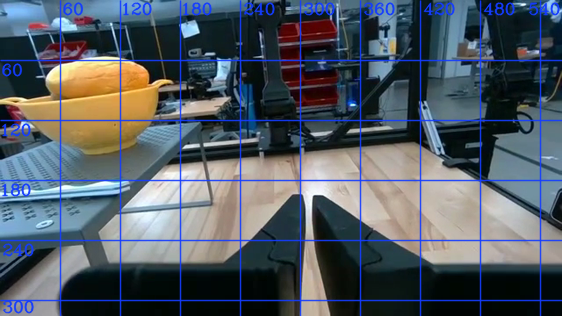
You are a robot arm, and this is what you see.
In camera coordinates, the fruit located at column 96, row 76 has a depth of 33 cm.
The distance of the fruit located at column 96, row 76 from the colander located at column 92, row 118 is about 6 cm.
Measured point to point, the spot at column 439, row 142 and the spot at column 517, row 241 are 36 cm apart.
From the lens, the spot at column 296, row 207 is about 9 cm away.
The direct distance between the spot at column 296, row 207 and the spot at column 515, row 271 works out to 6 cm.
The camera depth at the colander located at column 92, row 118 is 30 cm.
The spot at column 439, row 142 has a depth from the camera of 68 cm.
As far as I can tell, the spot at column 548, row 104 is 427 cm from the camera.
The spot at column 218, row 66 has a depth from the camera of 469 cm.
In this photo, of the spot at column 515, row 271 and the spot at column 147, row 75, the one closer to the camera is the spot at column 515, row 271.
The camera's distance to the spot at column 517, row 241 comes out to 36 cm.
